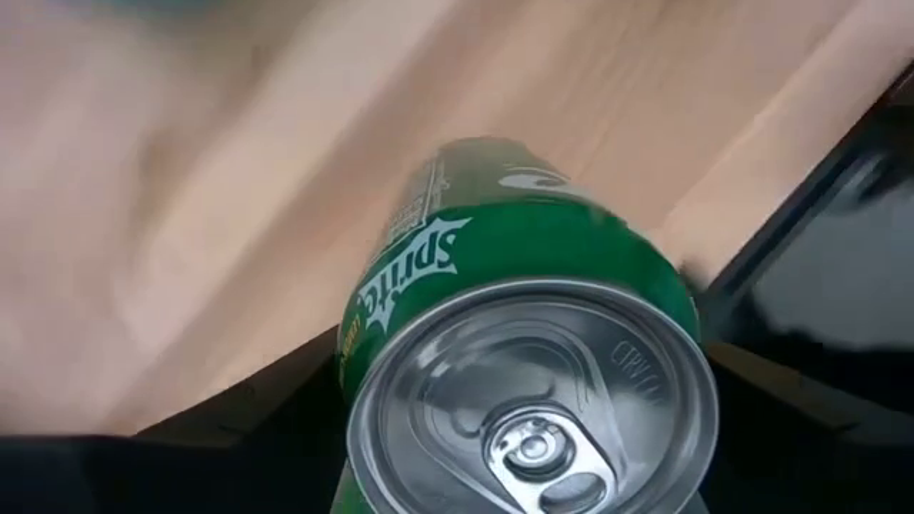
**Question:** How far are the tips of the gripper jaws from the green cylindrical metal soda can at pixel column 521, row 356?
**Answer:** 42 millimeters

